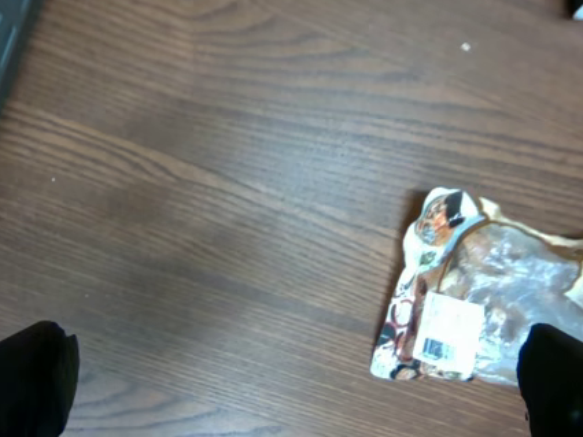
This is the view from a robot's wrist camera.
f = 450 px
What does the barcode label at (450, 326) measure across in m? Just the number.

0.042

Range to the barcode label at (450, 326) in m? Just the number.

0.316

